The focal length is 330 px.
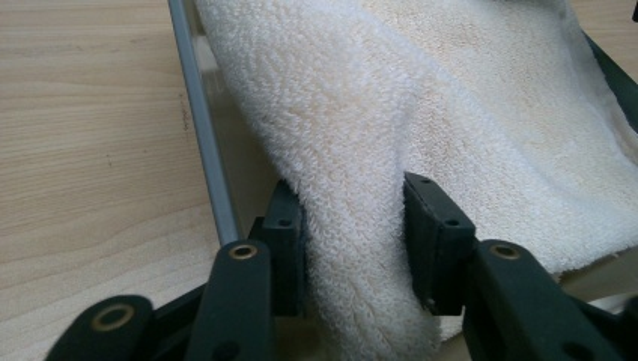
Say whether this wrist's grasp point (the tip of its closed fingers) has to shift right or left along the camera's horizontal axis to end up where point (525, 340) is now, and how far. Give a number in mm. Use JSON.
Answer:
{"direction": "right", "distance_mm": 21}

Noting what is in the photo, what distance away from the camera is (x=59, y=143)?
179 mm

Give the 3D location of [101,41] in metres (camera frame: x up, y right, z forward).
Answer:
(0.094, -0.147, 0.219)

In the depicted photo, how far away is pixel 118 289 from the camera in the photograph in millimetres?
150

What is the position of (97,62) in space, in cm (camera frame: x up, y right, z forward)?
(7.7, -14.4, 21.0)

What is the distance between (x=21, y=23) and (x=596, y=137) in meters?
0.35

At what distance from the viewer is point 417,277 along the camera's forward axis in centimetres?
8.3

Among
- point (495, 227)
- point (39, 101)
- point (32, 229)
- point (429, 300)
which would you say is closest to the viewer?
point (429, 300)

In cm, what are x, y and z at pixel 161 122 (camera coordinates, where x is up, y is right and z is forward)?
(3.5, -9.6, 19.8)

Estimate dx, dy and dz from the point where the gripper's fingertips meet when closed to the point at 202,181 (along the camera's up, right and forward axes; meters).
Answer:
(0.007, -0.076, 0.071)

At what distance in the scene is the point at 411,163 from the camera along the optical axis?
0.12 m

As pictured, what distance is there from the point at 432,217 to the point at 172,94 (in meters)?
0.19

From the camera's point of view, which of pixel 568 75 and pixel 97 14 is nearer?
pixel 568 75

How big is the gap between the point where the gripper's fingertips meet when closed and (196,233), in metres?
0.09

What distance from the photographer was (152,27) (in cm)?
23.4

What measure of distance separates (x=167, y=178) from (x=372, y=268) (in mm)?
140

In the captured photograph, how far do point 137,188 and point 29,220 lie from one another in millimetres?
49

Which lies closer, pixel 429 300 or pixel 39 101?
pixel 429 300

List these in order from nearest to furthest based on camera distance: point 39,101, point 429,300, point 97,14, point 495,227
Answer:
1. point 429,300
2. point 495,227
3. point 39,101
4. point 97,14

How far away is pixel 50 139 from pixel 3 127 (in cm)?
2.5

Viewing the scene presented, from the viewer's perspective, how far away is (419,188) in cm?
9.0

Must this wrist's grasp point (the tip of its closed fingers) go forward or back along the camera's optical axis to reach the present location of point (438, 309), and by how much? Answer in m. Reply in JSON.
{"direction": "back", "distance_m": 0.034}

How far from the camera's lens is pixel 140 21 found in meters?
0.23

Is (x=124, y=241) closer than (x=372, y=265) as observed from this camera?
No

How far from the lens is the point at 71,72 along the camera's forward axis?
0.20m

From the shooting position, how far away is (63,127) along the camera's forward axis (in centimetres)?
18.4

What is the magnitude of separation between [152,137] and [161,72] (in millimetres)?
53
